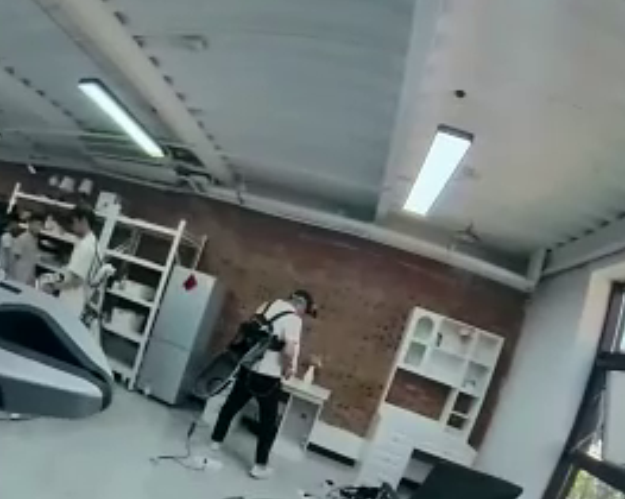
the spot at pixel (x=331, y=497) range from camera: 269 centimeters
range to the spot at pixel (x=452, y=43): 185 centimeters
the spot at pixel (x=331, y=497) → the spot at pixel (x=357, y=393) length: 142 centimeters
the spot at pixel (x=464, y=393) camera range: 382 centimeters
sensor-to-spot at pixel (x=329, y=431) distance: 381 centimeters
